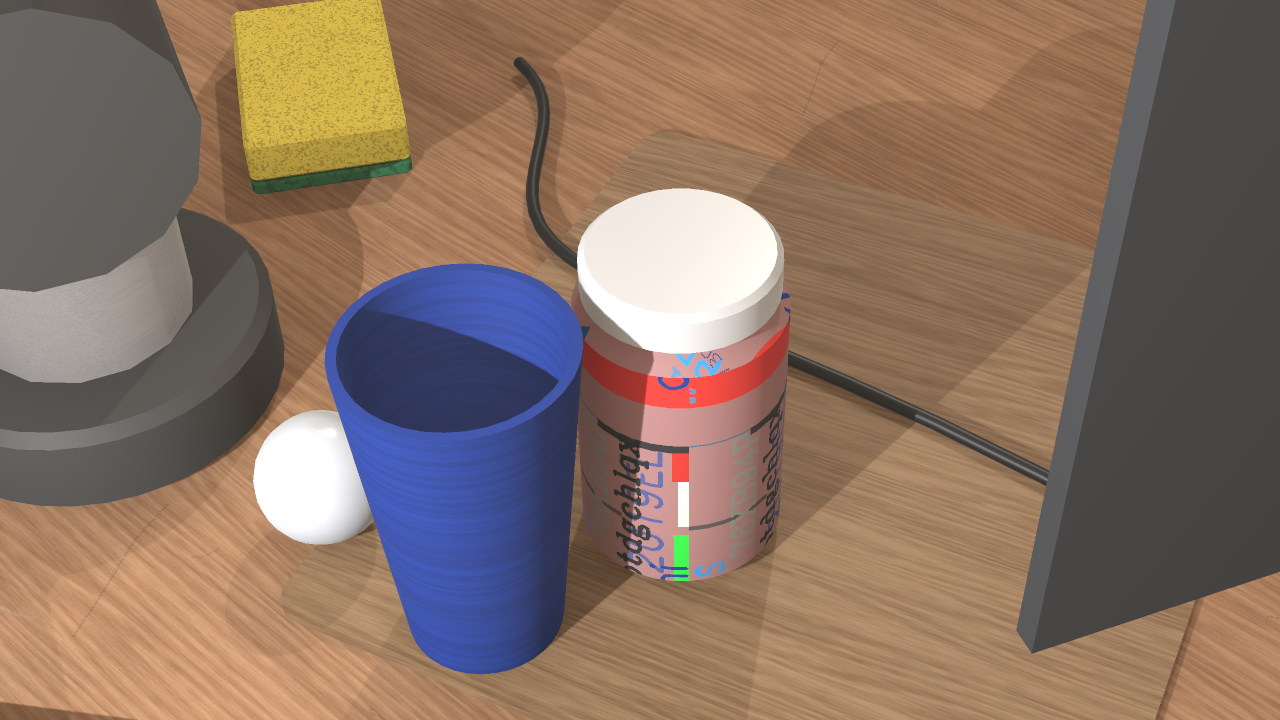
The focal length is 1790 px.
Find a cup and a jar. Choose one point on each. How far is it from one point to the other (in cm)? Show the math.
Cup: pixel (472, 488), depth ≈ 47.0 cm
Jar: pixel (682, 382), depth ≈ 49.7 cm
Difference in the image plane ≈ 6.2 cm
Depth difference = 49.7 - 47.0 = 2.7 cm
Total distance = √(difference in the image plane² + depth difference²) = √(6.2² + 2.7²) = 6.8 cm
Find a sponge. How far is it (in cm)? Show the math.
Pixel: (318, 95)
Edge pixels: (239, 104), (397, 81)
Span in pixels = √((397 - 239)² + (104 - 81)²) = 160 px
Physical span ≈ 6.3 cm
Depth = focal length × physical span / span in pixels = 1790 × 6.3 / 160 = 70.5 cm
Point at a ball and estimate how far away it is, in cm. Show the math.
Pixel: (311, 480)
Edge pixels: (286, 420), (326, 543)
Span in pixels = √((326 - 286)² + (543 - 420)²) = 129 px
Physical span ≈ 4.0 cm
Depth = focal length × physical span / span in pixels = 1790 × 4.0 / 129 = 55.5 cm
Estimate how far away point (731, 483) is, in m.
0.53
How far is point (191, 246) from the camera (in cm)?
63.7
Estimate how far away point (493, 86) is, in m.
0.77
